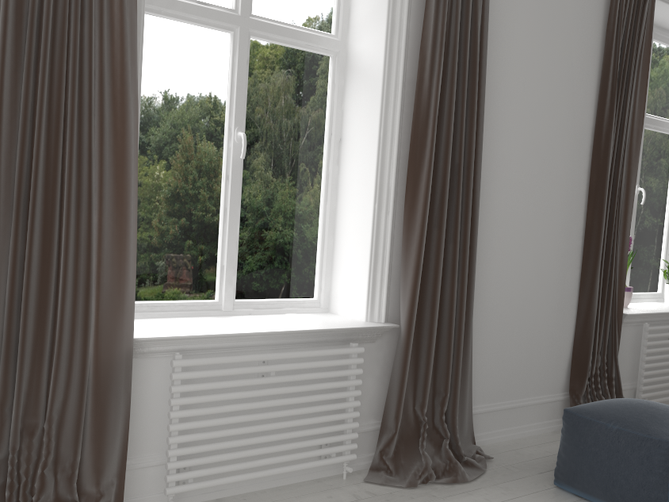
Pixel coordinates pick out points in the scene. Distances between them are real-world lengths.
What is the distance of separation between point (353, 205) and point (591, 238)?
62.4 inches

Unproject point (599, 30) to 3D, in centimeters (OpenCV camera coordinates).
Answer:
(150, -124, 403)

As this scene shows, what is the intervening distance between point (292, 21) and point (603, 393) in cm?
273

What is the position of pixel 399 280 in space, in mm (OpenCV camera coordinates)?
(300, 137, 3278)

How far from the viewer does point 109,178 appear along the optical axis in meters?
2.31

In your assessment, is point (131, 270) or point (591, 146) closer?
point (131, 270)

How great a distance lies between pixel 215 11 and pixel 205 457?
1.82 meters

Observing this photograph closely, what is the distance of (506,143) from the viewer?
3.64 meters

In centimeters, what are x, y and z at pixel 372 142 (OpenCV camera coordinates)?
(17, -49, 321)

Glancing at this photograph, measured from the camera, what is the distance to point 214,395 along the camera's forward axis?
8.63 ft

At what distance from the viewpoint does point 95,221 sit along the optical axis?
229 cm

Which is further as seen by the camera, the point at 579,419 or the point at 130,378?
the point at 579,419

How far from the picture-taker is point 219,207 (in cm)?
310

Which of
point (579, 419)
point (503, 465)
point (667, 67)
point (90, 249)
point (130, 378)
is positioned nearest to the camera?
point (90, 249)

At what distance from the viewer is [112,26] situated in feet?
7.55

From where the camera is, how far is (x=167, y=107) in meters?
2.92

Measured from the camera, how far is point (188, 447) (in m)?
2.58

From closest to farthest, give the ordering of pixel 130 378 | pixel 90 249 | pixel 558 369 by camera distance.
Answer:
pixel 90 249, pixel 130 378, pixel 558 369

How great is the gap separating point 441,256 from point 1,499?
78.2 inches

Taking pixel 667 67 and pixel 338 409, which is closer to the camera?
pixel 338 409

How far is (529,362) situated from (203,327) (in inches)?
78.6

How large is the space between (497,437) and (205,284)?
1807 millimetres

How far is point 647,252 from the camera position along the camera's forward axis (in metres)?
5.18
